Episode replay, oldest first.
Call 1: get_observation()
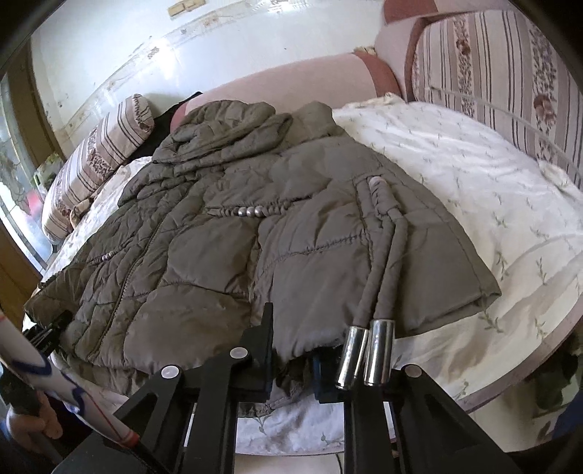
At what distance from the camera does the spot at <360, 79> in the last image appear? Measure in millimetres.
540

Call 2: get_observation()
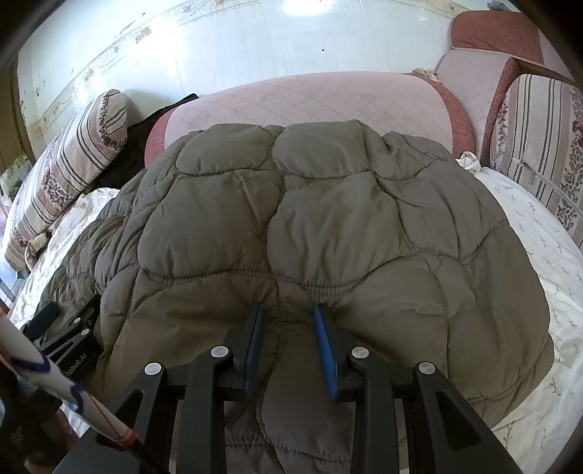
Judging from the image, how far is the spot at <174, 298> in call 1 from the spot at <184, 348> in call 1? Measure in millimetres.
46

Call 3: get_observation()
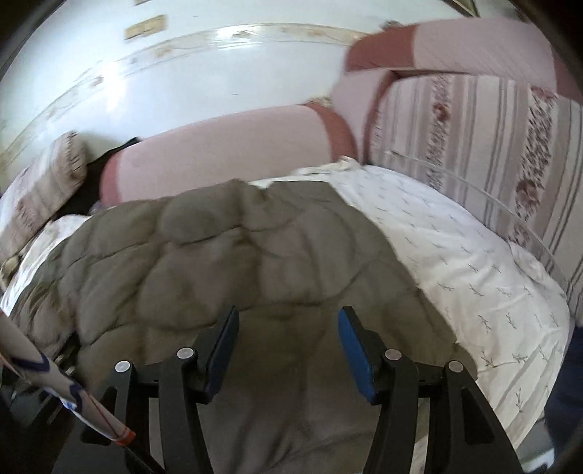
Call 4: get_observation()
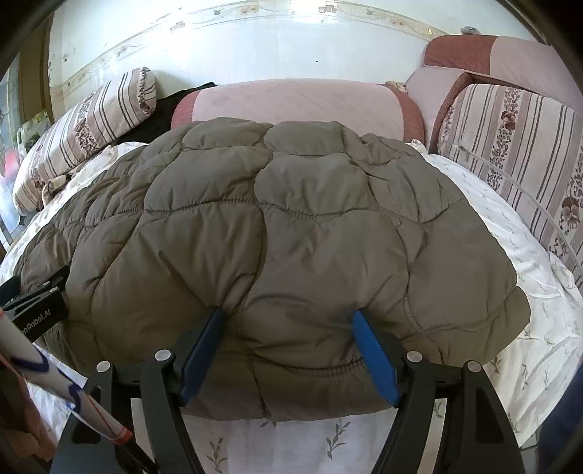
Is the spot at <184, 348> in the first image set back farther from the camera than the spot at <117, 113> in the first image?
No.

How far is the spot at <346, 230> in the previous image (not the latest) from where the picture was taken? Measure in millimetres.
205

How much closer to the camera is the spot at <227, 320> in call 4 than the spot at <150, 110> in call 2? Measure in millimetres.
462

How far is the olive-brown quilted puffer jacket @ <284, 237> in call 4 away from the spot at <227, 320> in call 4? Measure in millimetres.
56

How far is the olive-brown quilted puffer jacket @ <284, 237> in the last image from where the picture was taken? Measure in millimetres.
130

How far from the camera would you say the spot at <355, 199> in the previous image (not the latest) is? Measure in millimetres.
451

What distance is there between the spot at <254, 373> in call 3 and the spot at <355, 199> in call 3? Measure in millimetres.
414

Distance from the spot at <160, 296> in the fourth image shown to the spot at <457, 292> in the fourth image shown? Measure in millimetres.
177

